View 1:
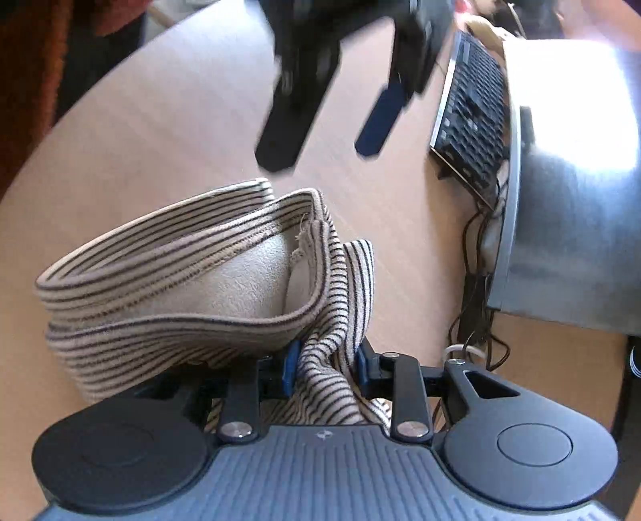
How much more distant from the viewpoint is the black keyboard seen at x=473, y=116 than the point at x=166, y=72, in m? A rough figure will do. 0.23 m
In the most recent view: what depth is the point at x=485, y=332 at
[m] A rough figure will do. 0.39 m
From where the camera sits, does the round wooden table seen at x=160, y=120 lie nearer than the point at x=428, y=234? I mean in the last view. yep
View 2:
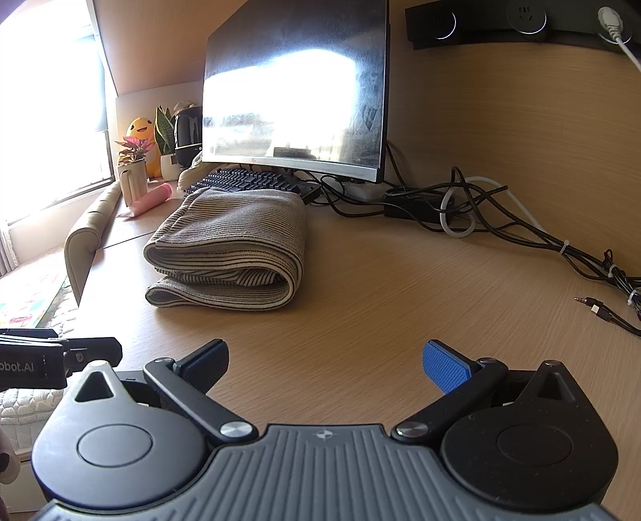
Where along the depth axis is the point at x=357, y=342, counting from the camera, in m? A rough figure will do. 0.18 m
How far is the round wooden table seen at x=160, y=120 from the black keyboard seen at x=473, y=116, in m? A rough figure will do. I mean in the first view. 0.39 m
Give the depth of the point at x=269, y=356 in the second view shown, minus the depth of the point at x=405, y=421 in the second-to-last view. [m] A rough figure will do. 0.11 m
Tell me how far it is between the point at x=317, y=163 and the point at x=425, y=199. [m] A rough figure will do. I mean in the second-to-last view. 0.16 m
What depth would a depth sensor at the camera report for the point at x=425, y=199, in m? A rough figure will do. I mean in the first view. 0.31 m
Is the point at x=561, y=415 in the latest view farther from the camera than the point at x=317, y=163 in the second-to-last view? nope
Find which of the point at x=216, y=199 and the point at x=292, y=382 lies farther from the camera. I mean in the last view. the point at x=216, y=199
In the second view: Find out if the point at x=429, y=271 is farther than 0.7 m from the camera nope
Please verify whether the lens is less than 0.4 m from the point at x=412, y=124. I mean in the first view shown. yep
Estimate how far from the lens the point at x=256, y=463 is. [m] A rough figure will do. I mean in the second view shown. 0.05 m
